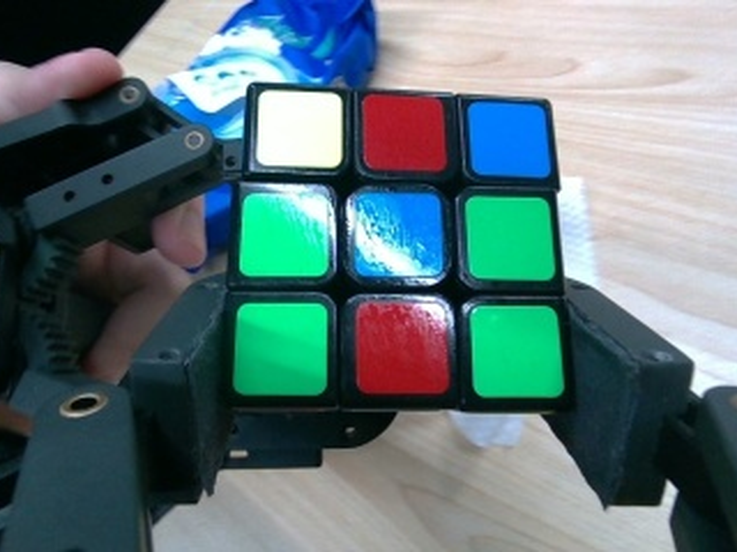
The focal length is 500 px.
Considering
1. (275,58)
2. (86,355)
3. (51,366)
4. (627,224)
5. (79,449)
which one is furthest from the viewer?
(275,58)

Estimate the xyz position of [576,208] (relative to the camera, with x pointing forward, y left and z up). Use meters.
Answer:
(0.226, -0.092, 0.030)

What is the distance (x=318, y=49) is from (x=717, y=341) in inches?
10.93

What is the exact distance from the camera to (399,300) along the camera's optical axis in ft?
0.282

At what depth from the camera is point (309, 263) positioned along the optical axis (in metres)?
0.086

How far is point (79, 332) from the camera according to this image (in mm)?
144

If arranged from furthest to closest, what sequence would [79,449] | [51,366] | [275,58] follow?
[275,58] > [51,366] > [79,449]

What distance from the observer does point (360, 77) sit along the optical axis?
29.9cm

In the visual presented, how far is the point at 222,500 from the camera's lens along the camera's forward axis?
22.1cm

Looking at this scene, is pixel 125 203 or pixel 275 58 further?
pixel 275 58

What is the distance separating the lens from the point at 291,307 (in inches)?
3.32

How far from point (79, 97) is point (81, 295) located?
0.059 m

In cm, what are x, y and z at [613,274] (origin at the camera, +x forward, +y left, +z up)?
(20.7, -9.9, 0.0)

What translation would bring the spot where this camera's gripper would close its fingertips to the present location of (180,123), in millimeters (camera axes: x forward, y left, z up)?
(20, 54, 48)

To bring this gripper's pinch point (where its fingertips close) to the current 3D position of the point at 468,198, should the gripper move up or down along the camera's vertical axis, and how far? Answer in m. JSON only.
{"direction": "up", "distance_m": 0.020}

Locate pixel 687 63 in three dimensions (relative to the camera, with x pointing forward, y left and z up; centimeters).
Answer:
(24.1, -14.9, 10.0)

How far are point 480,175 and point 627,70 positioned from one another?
0.209 metres

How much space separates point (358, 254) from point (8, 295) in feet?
0.285

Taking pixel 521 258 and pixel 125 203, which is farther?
pixel 125 203

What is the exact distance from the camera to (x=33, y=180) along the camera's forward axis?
12.8 cm

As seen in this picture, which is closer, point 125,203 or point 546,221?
point 546,221

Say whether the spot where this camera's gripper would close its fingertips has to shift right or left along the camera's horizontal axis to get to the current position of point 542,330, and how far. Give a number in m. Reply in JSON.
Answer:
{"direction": "right", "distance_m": 0.027}

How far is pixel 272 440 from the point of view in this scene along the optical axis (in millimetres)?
91

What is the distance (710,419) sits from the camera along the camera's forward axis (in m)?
0.064

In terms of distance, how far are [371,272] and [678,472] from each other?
5.3 cm

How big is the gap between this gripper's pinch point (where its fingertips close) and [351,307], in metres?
0.028

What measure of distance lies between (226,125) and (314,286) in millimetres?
225
